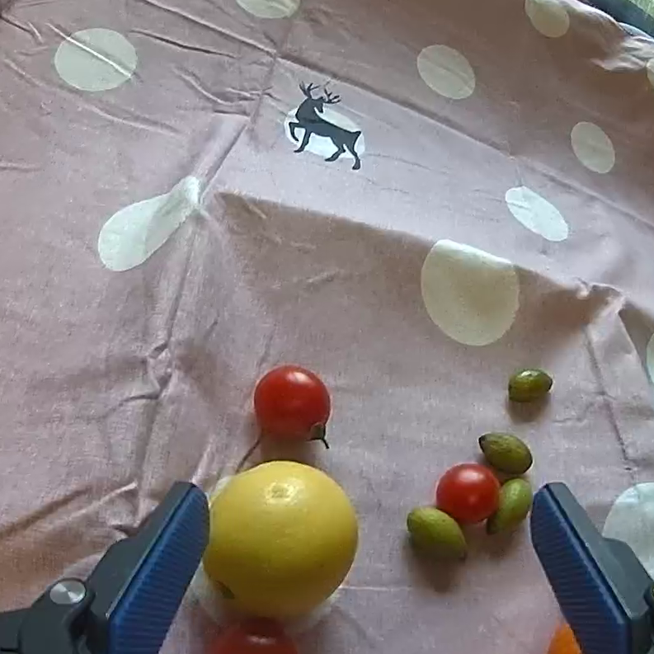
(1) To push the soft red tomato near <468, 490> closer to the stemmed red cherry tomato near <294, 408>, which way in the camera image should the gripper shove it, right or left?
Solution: Left
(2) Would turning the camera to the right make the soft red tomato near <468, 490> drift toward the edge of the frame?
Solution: No
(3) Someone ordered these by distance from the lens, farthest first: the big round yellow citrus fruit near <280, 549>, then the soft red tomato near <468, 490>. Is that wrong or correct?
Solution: Wrong
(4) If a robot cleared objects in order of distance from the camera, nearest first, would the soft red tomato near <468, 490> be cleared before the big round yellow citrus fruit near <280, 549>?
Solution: No
